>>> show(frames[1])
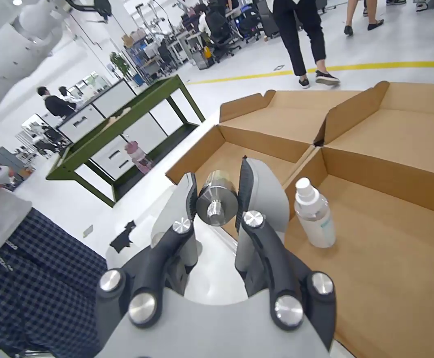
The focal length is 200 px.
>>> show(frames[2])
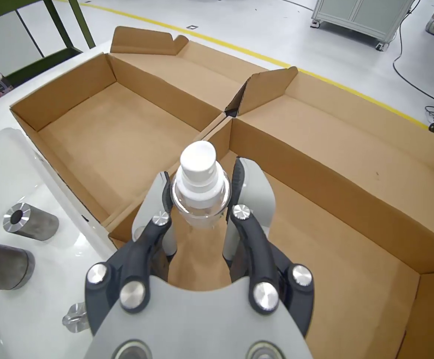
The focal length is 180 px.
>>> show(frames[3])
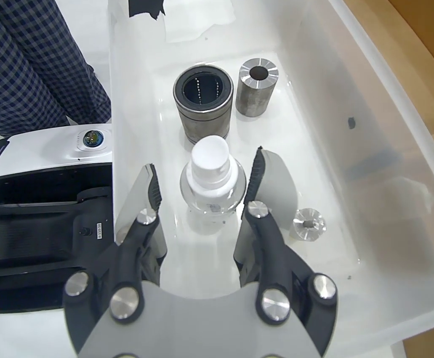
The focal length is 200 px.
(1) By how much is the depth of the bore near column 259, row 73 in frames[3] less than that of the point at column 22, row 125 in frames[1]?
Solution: 433.5 centimeters
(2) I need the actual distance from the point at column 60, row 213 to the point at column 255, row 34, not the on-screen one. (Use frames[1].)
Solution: ~450.5 centimeters
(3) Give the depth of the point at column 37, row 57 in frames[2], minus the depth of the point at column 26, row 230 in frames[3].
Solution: 76.6 centimeters
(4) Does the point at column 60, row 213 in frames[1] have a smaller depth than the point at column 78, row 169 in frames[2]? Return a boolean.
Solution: false
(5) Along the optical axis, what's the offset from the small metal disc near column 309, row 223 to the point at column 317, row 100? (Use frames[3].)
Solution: ~5.3 centimeters
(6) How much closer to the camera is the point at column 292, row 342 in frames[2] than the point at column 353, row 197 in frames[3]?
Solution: 13.8 centimeters
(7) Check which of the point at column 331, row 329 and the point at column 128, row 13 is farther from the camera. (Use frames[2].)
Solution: the point at column 128, row 13
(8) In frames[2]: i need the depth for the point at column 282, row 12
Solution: ~215.9 centimeters
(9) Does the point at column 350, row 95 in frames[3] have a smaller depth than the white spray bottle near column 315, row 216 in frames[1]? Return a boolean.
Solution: true
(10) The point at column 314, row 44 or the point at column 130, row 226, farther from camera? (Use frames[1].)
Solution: the point at column 314, row 44
